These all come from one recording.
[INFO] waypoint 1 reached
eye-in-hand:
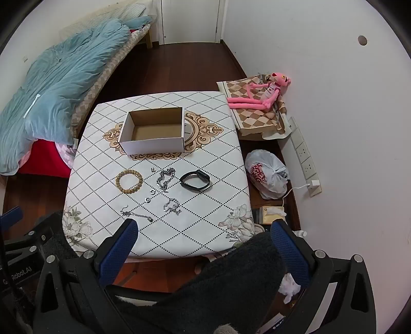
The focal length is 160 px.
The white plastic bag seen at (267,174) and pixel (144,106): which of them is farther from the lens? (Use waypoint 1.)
The more distant is the white plastic bag seen at (267,174).
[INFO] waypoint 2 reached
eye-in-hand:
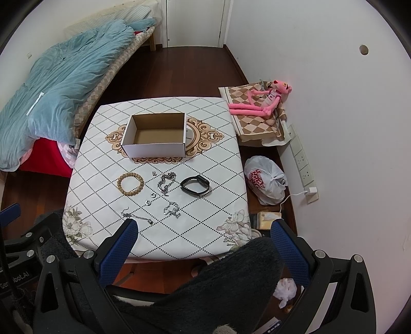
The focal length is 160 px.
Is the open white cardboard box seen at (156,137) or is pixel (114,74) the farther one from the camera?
Pixel (114,74), it's more distant.
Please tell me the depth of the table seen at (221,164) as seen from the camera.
Roughly 46.8 cm.
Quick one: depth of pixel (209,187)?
Looks like 43.4 cm.
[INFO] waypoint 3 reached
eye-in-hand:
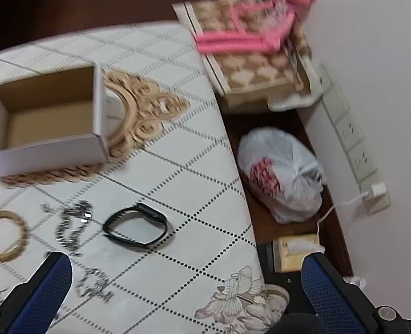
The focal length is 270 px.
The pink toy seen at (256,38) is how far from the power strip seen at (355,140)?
It comes to 44.8 cm.
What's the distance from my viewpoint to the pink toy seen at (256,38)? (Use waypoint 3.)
Estimated at 82.1 cm.
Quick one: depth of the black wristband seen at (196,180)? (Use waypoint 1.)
Its depth is about 42.3 cm.
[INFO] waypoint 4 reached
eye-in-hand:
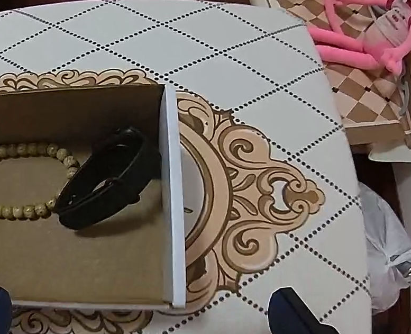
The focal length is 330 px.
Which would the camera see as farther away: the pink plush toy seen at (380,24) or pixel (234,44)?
The pink plush toy seen at (380,24) is further.
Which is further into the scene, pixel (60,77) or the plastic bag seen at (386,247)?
The plastic bag seen at (386,247) is deeper.
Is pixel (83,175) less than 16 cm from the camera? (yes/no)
no
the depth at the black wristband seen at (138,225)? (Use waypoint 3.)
It's 32.2 cm away.
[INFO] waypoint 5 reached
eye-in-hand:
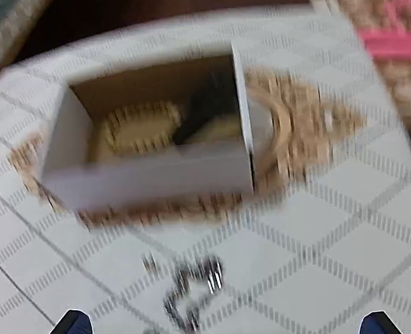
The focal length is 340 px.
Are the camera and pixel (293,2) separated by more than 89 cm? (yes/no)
yes
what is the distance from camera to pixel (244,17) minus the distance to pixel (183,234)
About 15.7 cm further away.
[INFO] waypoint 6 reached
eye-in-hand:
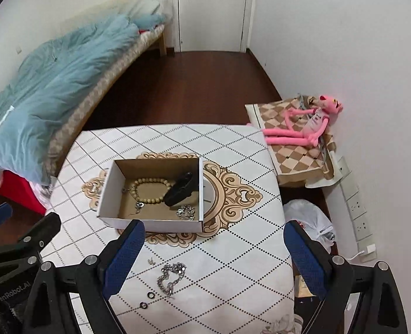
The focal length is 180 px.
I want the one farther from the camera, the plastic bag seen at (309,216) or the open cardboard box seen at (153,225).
The plastic bag, by depth.
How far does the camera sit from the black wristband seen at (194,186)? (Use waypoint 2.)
Approximately 43.4 cm.
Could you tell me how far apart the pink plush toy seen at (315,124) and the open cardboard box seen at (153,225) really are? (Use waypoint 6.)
Just about 73.6 cm.
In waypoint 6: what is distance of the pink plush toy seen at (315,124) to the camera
Looks like 66.5 cm.
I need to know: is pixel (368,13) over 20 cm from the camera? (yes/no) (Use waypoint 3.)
yes
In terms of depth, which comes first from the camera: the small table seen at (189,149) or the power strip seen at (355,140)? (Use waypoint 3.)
The small table.
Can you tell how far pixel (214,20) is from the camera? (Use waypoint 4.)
I'd estimate 30.9 cm.
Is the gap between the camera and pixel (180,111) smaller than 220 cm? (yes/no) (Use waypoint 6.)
yes
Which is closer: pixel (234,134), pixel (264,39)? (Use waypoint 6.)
Pixel (234,134) is in front.
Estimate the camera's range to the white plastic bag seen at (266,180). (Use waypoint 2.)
Estimated at 75.8 cm.
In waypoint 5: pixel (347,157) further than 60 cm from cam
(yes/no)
no
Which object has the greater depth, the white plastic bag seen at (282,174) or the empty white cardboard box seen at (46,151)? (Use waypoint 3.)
Looks like the white plastic bag.
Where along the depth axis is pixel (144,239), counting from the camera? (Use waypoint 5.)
That's 29.6 cm.
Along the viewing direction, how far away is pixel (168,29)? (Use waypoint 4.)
About 29.4 cm.
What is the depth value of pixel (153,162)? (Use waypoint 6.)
Looks like 33.7 cm.
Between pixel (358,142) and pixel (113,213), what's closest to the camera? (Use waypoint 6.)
pixel (113,213)
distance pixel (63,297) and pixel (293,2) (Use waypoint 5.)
Approximately 132.5 cm.
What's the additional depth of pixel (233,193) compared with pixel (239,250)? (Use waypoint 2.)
8.4 cm, approximately.
